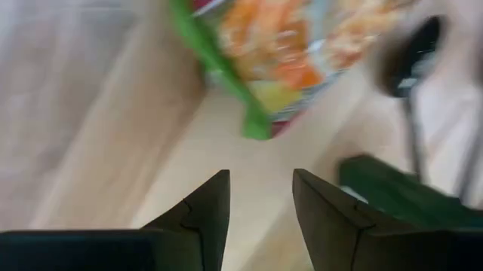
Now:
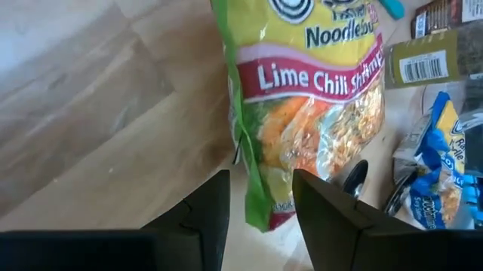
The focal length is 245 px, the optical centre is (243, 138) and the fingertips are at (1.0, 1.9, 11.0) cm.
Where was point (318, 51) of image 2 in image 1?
out of view
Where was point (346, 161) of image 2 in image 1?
[368, 41]
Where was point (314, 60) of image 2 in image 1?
out of view
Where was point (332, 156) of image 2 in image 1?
[337, 45]
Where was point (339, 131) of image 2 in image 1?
[345, 6]
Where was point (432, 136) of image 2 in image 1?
out of view
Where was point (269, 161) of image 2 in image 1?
[245, 76]
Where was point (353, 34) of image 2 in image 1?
out of view
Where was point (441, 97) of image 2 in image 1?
out of view
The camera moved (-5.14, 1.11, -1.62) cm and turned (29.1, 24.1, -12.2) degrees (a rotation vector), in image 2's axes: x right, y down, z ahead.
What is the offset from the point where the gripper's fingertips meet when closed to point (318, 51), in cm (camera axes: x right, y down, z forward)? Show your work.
Match in image 1: out of view, so can't triangulate
Depth ≈ 11.1 cm
Right of the camera = (x - centre x) · depth / focal length = (318 - 243) · 11.1 / 245 = 3.4 cm
Down from the camera = (y - centre y) · depth / focal length = (51 - 138) · 11.1 / 245 = -3.9 cm
From the fingertips = (right, down, depth) - fingertips = (3.4, -3.9, 11.1) - (1.0, 1.9, 11.0) = (2.4, -5.8, 0.1) cm
Between the fingers? no
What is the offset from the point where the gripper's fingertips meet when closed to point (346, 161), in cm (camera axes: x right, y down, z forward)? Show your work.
Match in image 1: (368, 41)
Lens distortion: small
Corrected for the turn = (368, 41) rotated by (-29.1, -24.1, 12.2) degrees = (254, 188)
Parallax in x = 254 - 346 = -92 px
Pixels from centre = 254 - 243 = 11 px
Depth = (focal length · move right - pixels from centre · move ahead) / parallax = (245 · (-5.14) - 11 · (-1.62)) / (-92) = (-1259.3 - (-17.82)) / (-92) = -1241.48 / (-92) = 13.5 cm
Right of the camera = (x - centre x) · depth / focal length = (346 - 243) · 13.5 / 245 = 5.7 cm
Down from the camera = (y - centre y) · depth / focal length = (161 - 138) · 13.5 / 245 = 1.3 cm
From the fingertips = (right, down, depth) - fingertips = (5.7, 1.3, 13.5) - (1.0, 1.9, 11.0) = (4.7, -0.6, 2.5) cm
Between the fingers? no
